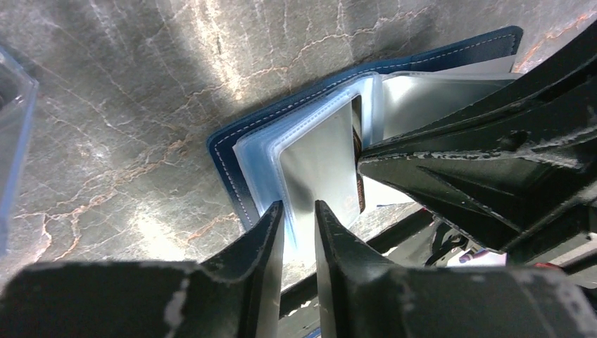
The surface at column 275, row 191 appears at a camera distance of 13.5cm.
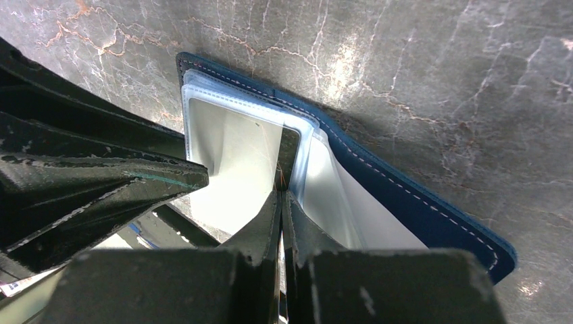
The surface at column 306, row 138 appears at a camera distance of 12.3cm.
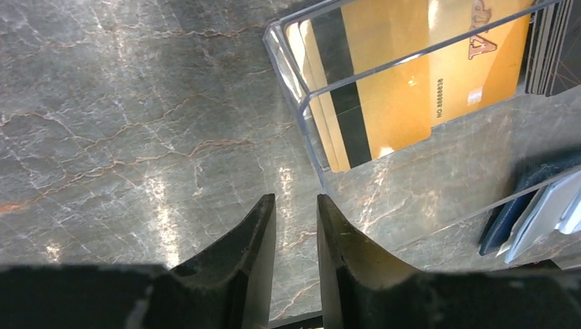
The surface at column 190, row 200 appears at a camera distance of 19.4cm.
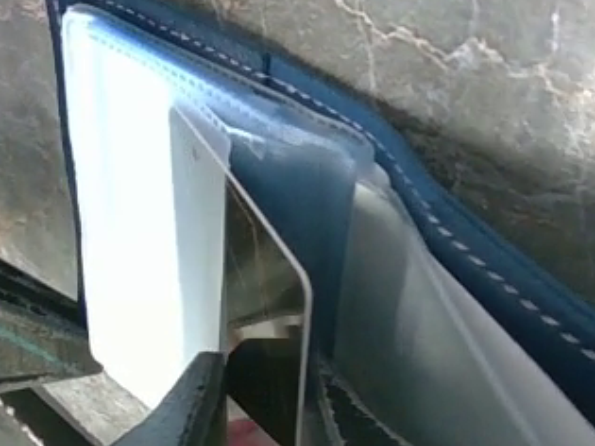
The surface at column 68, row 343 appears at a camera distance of 20.4cm.
